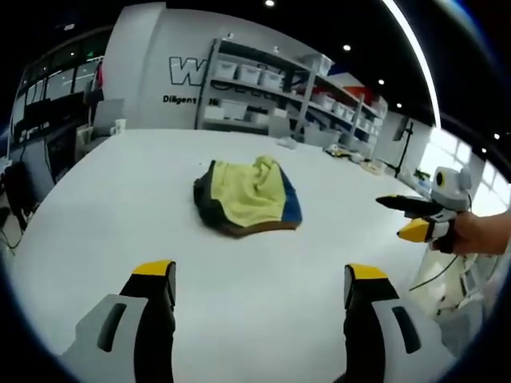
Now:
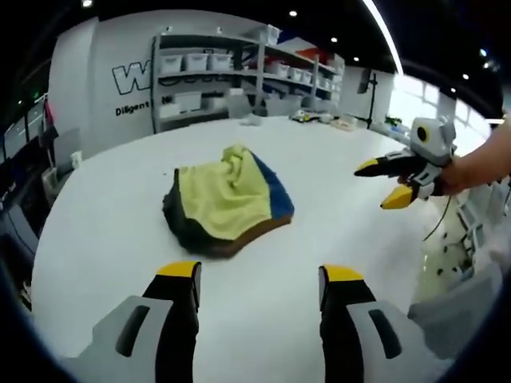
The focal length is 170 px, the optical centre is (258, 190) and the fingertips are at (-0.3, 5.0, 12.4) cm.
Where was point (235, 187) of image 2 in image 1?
[258, 189]
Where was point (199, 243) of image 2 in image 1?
[215, 220]
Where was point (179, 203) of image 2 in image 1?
[208, 186]
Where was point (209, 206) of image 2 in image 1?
[232, 196]
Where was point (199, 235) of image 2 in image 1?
[218, 214]
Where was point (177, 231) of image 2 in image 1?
[201, 206]
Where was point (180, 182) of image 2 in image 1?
[214, 170]
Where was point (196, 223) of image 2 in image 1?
[218, 203]
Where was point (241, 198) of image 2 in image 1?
[260, 199]
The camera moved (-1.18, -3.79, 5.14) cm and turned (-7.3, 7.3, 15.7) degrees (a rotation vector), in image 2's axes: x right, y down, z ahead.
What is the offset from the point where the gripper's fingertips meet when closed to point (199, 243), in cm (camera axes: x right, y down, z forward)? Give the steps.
Same point in image 1: (215, 220)
Lens distortion: too large to triangulate
Estimated depth ≈ 24.0 cm
Right of the camera ≈ -9.1 cm
Down from the camera ≈ 8.1 cm
Offset = (right, down, depth) - fingertips = (-9.1, 8.1, 24.0) - (-0.3, 5.0, 12.4) = (-8.8, 3.1, 11.6) cm
Would closing now pinch that exact spot? no
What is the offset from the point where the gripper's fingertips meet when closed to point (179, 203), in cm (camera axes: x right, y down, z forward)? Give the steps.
Same point in image 1: (208, 186)
Lens distortion: small
With the camera's turn undone = (208, 186) rotated by (7.3, -7.3, -15.7) degrees = (181, 181)
Disparity in y = 181 - 203 = -22 px
Pixels from centre = 181 - 190 = -9 px
Depth = (focal length × move down - pixels from centre × move ahead) / disparity = (170 × (-3.79) - (-9) × 5.14) / (-22) = (-644.3 - (-46.26)) / (-22) = -598.04 / (-22) = 27.2 cm
Right of the camera ≈ -13.8 cm
Down from the camera ≈ 2.1 cm
Offset = (right, down, depth) - fingertips = (-13.8, 2.1, 27.2) - (-0.3, 5.0, 12.4) = (-13.5, -2.9, 14.8) cm
Would closing now pinch that exact spot? no
